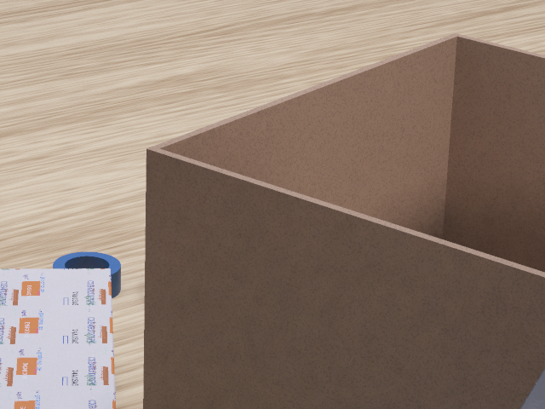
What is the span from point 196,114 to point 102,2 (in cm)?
36.7

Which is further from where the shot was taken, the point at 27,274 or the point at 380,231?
the point at 27,274

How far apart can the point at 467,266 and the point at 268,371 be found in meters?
0.152

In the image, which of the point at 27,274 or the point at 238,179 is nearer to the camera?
the point at 238,179

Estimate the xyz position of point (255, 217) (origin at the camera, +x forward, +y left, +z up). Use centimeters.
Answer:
(102.6, 0.9, -0.7)

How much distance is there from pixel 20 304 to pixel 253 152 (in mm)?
207

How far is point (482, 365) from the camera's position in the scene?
3.145 feet

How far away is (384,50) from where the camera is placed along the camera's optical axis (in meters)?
1.981

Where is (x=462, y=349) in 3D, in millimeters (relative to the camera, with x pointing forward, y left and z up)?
(964, -93, -71)

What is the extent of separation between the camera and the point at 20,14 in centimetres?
205.2

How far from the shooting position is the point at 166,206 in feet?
3.493

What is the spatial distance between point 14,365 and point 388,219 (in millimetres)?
263

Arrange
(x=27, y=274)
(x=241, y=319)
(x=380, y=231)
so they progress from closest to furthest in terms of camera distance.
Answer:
1. (x=380, y=231)
2. (x=241, y=319)
3. (x=27, y=274)

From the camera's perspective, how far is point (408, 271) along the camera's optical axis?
0.972 metres

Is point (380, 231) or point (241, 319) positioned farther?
point (241, 319)

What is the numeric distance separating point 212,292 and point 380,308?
4.40 inches

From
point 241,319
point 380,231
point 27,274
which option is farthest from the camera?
point 27,274

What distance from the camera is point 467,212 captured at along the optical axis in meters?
1.310

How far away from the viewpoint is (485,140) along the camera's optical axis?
128.5 centimetres

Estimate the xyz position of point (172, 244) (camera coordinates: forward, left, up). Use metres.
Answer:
(1.070, 0.054, -0.021)

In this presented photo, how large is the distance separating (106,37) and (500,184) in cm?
78.7

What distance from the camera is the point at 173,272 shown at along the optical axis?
1075mm

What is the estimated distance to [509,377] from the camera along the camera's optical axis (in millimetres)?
950
